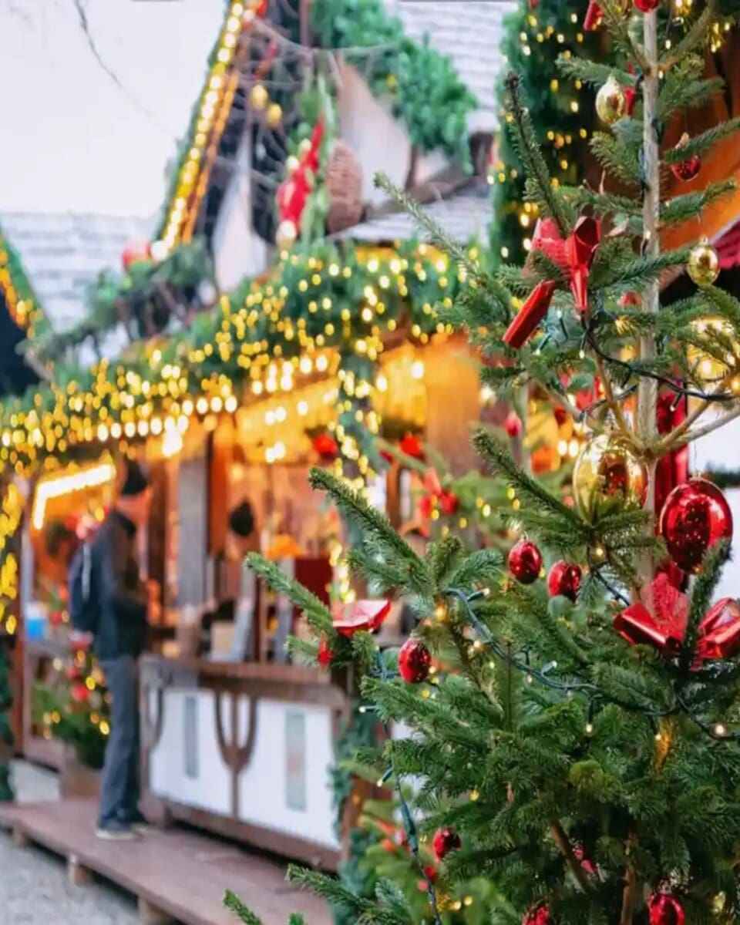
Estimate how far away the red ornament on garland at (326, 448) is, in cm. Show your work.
Edge pixels: (325, 431), (325, 462)
True span ≈ 15.5 cm
Span in pixels = 462 − 431 = 31 px
Focal length ≈ 1470 px
Depth = focal length × true span ÷ span in pixels = 1470 × 15.5 ÷ 31 = 735.0 cm
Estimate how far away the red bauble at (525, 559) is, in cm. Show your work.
Edge pixels: (524, 538), (524, 585)
True span ≈ 8.6 cm
Span in pixels = 585 − 538 = 47 px
Depth = focal length × true span ÷ span in pixels = 1470 × 8.6 ÷ 47 = 269.0 cm
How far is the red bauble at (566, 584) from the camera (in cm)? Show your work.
Edge pixels: (570, 562), (570, 601)
True span ≈ 7.2 cm
Span in pixels = 601 − 562 = 39 px
Depth = focal length × true span ÷ span in pixels = 1470 × 7.2 ÷ 39 = 271.4 cm
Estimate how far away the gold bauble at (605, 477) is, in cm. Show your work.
Edge pixels: (601, 434), (601, 516)
True span ≈ 15.1 cm
Span in pixels = 516 − 434 = 82 px
Depth = focal length × true span ÷ span in pixels = 1470 × 15.1 ÷ 82 = 270.7 cm
